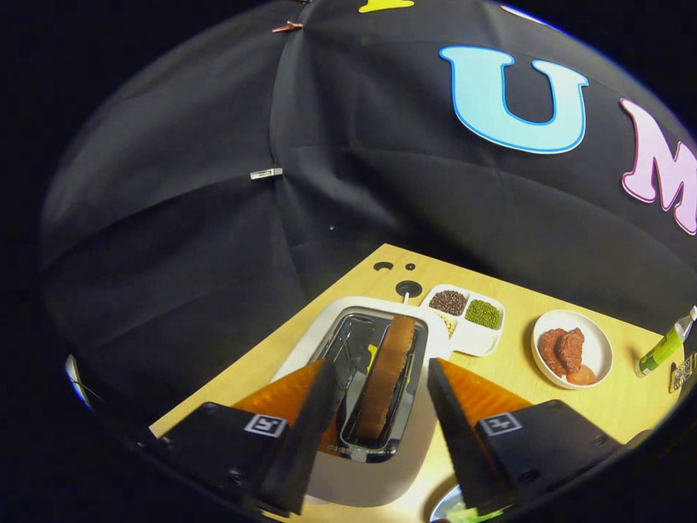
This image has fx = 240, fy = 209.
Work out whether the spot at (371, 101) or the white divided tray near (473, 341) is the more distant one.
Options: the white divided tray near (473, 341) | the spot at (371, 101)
the spot at (371, 101)

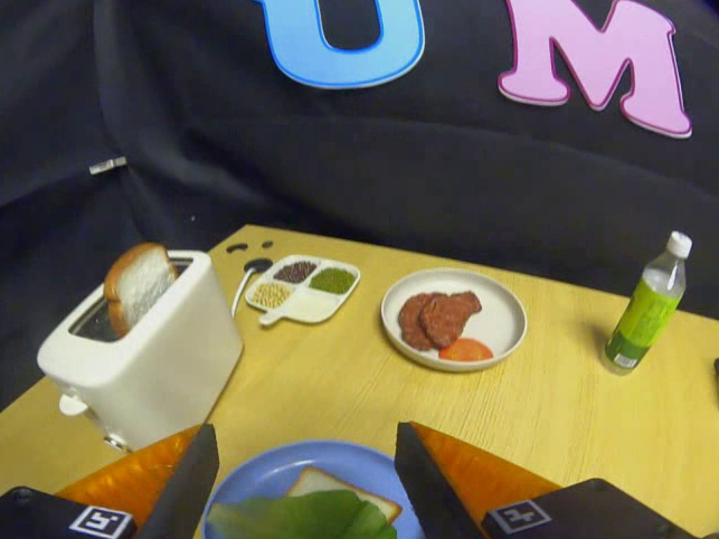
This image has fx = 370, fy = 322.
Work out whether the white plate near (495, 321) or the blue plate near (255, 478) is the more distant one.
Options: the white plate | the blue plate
the white plate

